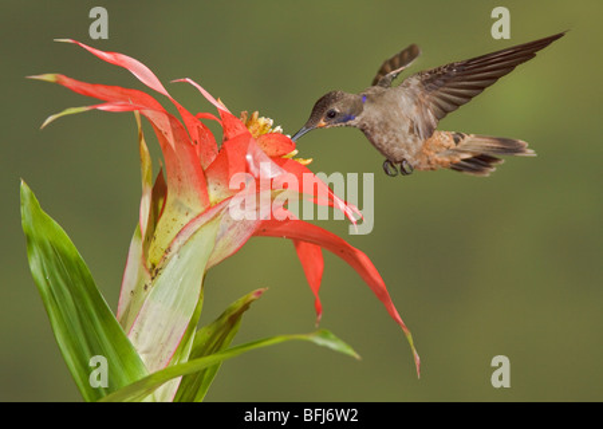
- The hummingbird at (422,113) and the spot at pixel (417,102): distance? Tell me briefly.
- Roughly 0.007 m in a straight line.
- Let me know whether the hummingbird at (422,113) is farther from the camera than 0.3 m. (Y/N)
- Y.
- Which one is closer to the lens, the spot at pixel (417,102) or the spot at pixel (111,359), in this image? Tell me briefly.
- The spot at pixel (111,359), it seems.
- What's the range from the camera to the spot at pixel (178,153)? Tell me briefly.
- It's 0.449 m away.
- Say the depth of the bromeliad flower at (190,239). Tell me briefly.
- Estimated at 0.448 m.
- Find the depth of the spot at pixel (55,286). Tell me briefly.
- About 0.451 m.
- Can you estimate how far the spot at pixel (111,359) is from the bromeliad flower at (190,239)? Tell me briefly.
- Roughly 0.056 m.
